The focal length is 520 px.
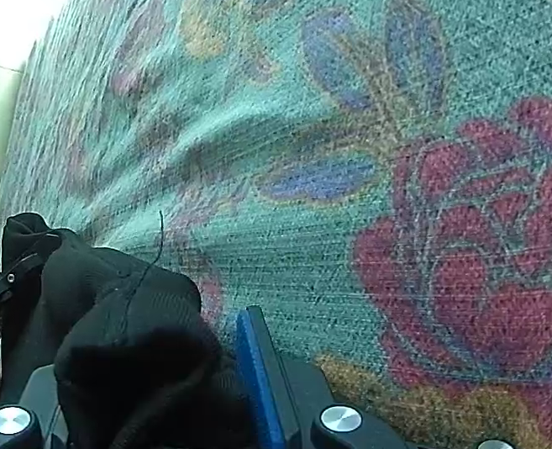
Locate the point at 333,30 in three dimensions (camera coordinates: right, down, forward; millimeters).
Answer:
(15, -46, 119)

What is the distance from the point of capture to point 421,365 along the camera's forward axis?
82 millimetres

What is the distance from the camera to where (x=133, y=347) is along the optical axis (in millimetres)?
97

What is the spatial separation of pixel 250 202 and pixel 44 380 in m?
0.071

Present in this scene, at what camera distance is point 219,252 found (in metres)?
0.148

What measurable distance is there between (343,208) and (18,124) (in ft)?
3.500

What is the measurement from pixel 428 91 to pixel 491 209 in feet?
0.088

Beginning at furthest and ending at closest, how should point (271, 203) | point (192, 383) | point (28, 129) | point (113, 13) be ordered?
point (28, 129) → point (113, 13) → point (271, 203) → point (192, 383)

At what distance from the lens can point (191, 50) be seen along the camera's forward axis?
7.88 inches

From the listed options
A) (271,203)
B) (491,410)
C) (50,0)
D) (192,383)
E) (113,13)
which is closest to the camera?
(491,410)

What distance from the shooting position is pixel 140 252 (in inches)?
8.01

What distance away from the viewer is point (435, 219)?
85mm

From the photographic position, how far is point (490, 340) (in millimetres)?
72

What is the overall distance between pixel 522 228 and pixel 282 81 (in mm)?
82

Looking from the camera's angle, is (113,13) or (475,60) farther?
(113,13)

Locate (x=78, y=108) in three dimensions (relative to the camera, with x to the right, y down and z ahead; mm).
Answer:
(-170, -101, 421)

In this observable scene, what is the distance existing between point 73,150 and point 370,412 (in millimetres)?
373

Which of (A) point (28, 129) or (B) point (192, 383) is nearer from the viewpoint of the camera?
(B) point (192, 383)

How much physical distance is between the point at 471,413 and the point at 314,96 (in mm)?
79

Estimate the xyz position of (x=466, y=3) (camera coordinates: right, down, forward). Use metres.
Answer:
(0.036, -0.039, 0.084)

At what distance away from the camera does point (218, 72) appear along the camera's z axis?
17.4cm

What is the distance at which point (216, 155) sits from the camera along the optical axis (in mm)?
162

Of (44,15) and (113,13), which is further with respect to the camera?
(44,15)
